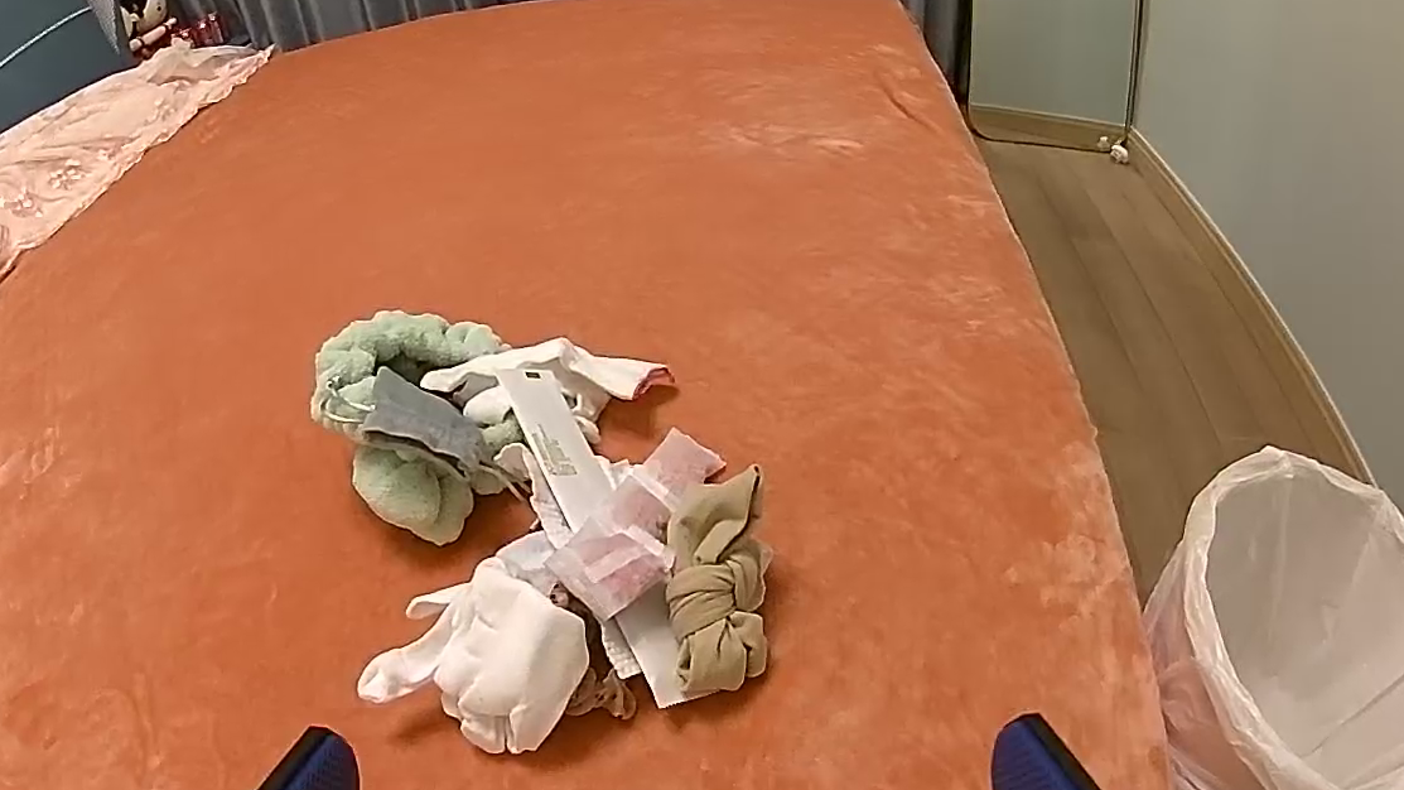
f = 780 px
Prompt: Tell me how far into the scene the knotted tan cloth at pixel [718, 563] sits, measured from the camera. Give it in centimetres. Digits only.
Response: 37.4

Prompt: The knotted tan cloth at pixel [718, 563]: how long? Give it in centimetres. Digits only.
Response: 10.0

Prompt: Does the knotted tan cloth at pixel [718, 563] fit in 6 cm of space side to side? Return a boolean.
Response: True

